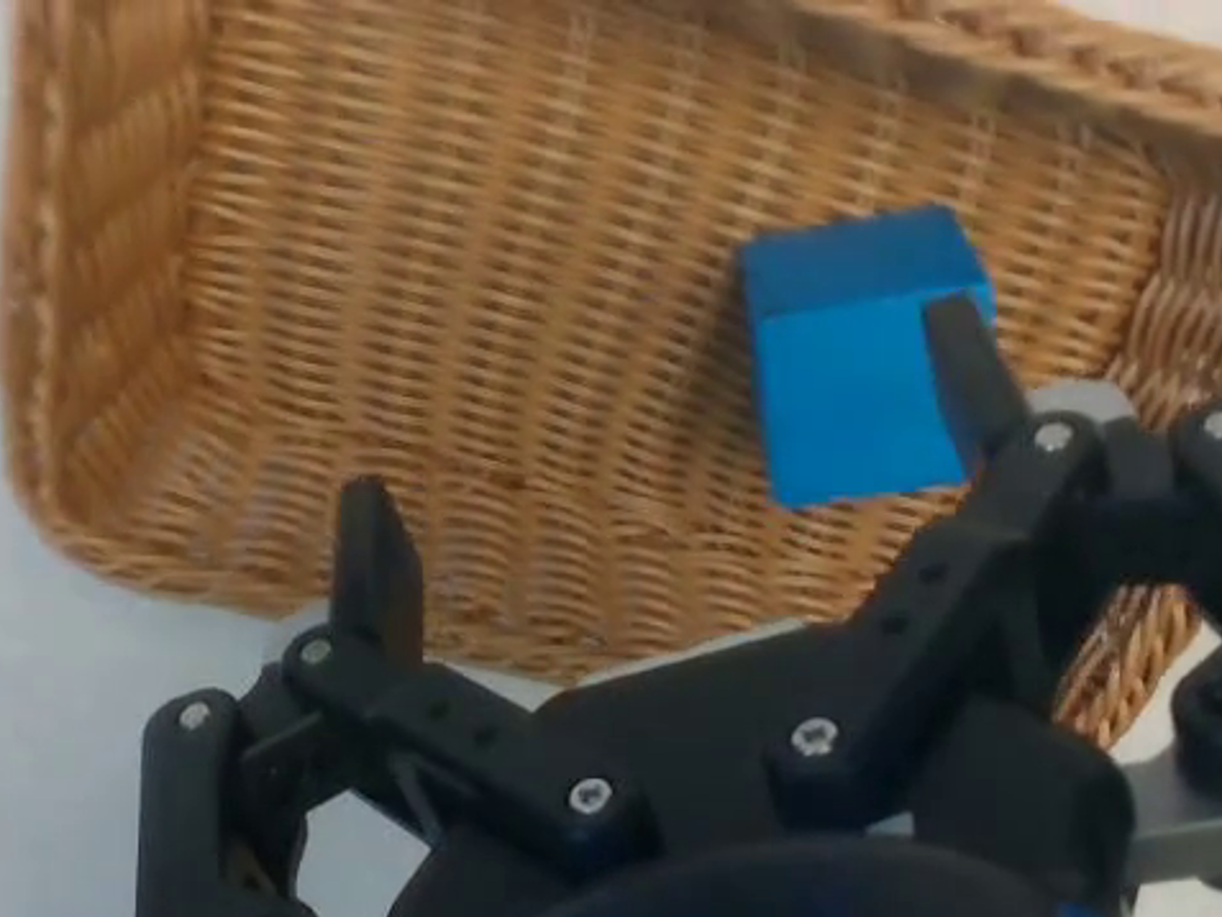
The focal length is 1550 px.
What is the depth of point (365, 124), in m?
0.379
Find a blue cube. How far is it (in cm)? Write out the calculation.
Position in the image: (862, 385)
Edges: (856, 219), (895, 493)
Size in pixels = √((895 − 856)² + (493 − 219)²) = 277 px
Physical size ≈ 6.8 cm
Depth = focal length × physical size ÷ size in pixels = 1550 × 6.8 ÷ 277 = 38.1 cm
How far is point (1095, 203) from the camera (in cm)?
38.2
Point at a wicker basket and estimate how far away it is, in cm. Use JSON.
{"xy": [388, 280], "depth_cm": 40.0}
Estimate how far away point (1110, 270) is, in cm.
39.1
